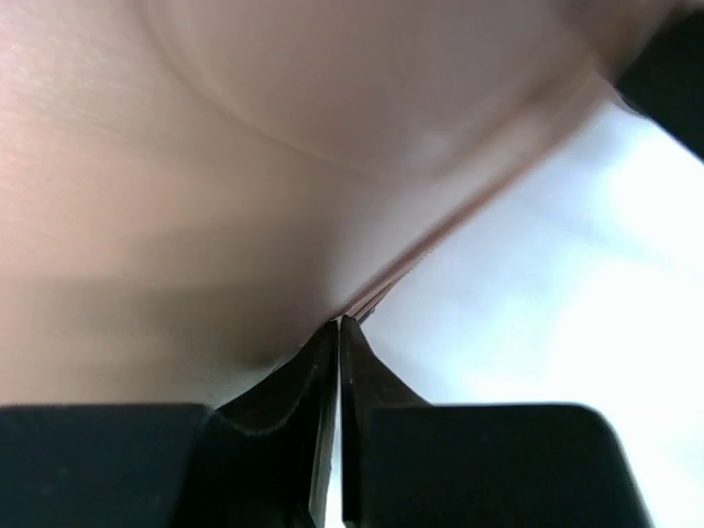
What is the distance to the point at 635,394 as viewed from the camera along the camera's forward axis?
0.23 m

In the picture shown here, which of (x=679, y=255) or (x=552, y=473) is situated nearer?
(x=552, y=473)

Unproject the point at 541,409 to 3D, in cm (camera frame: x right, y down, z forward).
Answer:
(1.5, 1.1, 3.3)

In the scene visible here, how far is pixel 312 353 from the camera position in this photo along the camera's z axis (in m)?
0.11

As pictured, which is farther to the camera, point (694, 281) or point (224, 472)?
point (694, 281)

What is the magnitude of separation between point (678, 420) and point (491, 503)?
26.8 centimetres

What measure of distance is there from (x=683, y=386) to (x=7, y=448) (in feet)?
0.92

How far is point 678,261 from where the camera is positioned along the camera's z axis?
0.20 m

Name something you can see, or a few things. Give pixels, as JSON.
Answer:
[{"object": "shell", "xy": [275, 164]}]

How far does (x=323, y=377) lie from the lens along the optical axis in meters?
0.09

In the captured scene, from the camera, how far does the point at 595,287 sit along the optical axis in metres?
0.22

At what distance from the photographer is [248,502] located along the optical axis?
0.04 metres

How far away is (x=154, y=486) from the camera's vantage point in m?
0.03

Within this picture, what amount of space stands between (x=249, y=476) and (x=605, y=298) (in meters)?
0.23

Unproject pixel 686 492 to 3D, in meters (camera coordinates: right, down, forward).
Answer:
(0.186, 0.125, 0.234)

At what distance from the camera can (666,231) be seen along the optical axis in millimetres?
203

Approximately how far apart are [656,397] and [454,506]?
0.26 meters
